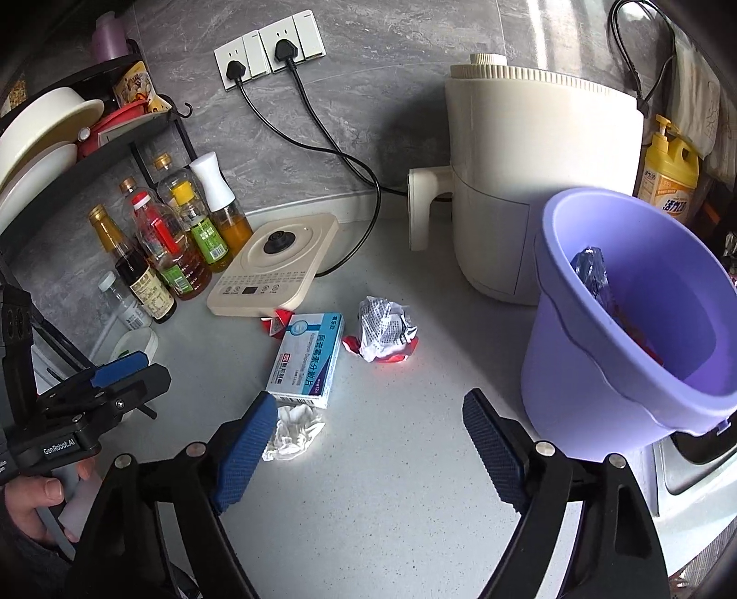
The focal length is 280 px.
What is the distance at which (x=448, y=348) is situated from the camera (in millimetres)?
287

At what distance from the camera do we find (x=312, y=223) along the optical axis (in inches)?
18.22

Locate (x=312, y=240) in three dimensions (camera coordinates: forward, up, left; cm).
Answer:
(42.1, 11.6, 8.5)

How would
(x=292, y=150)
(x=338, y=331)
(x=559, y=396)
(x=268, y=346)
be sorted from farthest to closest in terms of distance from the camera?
1. (x=292, y=150)
2. (x=268, y=346)
3. (x=338, y=331)
4. (x=559, y=396)

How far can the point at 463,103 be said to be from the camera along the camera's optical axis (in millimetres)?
183

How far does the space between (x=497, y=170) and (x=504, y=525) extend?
0.294 meters

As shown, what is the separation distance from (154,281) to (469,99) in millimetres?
518

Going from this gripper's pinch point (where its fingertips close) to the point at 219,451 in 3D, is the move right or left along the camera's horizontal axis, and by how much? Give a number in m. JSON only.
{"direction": "left", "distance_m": 0.046}

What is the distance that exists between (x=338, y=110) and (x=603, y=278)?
1.356ft

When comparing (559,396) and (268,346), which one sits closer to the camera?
(559,396)

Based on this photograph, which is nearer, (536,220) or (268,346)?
(536,220)

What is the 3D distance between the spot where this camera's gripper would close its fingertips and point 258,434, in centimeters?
5.7

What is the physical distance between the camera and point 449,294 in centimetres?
33.5

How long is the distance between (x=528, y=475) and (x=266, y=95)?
52.1 centimetres

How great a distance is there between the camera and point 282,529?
0.629ft

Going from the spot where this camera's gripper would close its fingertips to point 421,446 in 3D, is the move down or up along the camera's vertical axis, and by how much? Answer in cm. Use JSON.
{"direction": "down", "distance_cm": 7.8}

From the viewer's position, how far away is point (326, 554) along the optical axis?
0.173 m

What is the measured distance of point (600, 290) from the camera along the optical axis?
0.616 feet

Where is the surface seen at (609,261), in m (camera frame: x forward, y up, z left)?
(0.184, 0.050, -0.219)

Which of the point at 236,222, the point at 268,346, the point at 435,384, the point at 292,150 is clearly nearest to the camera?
the point at 435,384

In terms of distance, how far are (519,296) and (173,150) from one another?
0.636 meters

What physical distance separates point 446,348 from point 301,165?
381 mm

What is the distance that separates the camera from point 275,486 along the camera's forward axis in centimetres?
22.1

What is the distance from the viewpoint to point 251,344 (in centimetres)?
34.5

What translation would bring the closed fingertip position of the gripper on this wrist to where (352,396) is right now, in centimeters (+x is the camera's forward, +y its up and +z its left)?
(14.4, -4.4, 1.7)

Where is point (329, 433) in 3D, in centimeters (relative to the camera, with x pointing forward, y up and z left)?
(25.1, -11.2, 3.7)

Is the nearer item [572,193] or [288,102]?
[572,193]
